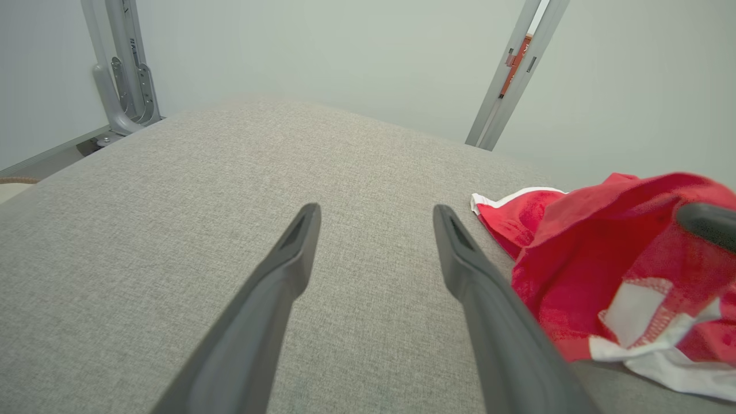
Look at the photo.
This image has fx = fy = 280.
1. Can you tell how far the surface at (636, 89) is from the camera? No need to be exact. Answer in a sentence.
It's roughly 62 centimetres from the lens.
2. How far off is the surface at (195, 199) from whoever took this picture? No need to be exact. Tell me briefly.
24 centimetres or so.
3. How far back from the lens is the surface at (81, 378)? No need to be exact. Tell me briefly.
Roughly 14 centimetres from the viewpoint.
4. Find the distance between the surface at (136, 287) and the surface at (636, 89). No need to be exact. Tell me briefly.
Close to 94 centimetres.
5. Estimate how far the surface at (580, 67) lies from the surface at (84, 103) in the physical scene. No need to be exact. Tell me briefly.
125 centimetres
